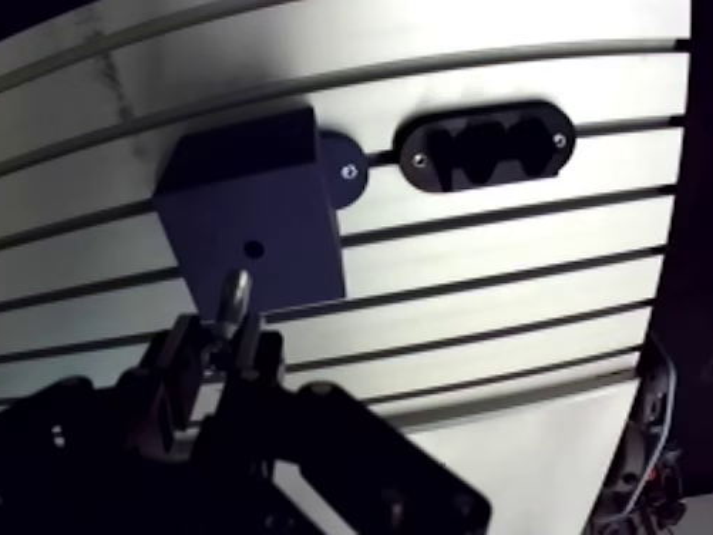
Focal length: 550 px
> What's the extra depth of pixel column 700, row 157 beyond pixel column 94, row 248?
Roughly 105.8 centimeters farther from the camera.
> For pixel column 84, row 150 and pixel column 661, row 330, whose distance to the camera is larger?
Pixel column 661, row 330 lies farther out.
> Which has the larger depth value, pixel column 372, row 123 or pixel column 619, row 478?
Probably pixel column 619, row 478.
